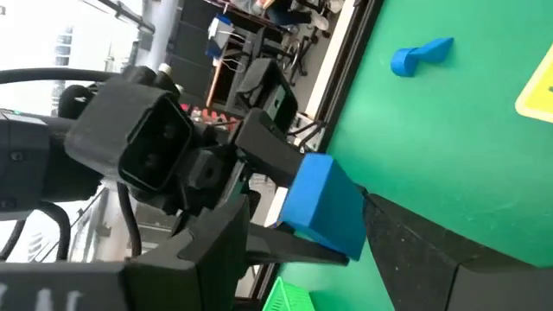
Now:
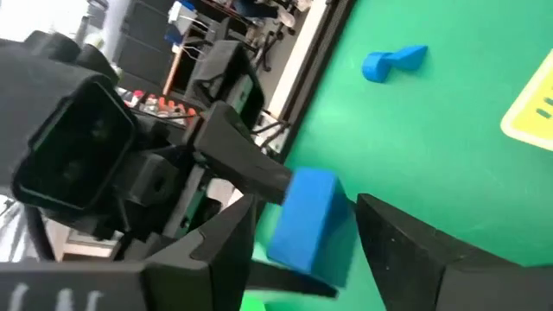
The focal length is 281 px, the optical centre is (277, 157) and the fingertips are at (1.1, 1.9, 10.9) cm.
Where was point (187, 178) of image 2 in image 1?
[231, 170]
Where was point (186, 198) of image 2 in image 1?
[230, 185]
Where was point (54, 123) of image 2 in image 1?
[141, 126]
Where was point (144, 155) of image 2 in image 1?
[199, 151]
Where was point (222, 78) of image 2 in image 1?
[259, 89]
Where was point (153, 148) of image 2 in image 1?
[205, 146]
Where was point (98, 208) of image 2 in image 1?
[166, 190]
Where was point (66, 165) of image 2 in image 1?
[146, 157]
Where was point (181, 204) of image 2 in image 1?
[226, 190]
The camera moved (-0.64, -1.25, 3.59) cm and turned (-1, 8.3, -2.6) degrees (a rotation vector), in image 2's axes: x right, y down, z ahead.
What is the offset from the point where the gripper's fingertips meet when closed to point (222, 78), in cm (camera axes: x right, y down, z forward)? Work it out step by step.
Same point in image 1: (259, 89)
Lens distortion: small
Without the rotation = (259, 89) rotated by (1, -8.3, 2.6) degrees = (221, 81)
Disparity in y = 81 − 78 = 3 px, too small to triangulate
Depth by eye ≈ 16.1 cm
Right of the camera = (x − centre x) × depth / focal length = (222 − 277) × 16.1 / 281 = -3.2 cm
Down from the camera = (y − centre y) × depth / focal length = (78 − 157) × 16.1 / 281 = -4.5 cm
Offset = (right, down, depth) − fingertips = (-3.2, -4.5, 16.1) − (1.1, 1.9, 10.9) = (-4.3, -6.4, 5.2) cm
Between the fingers? no
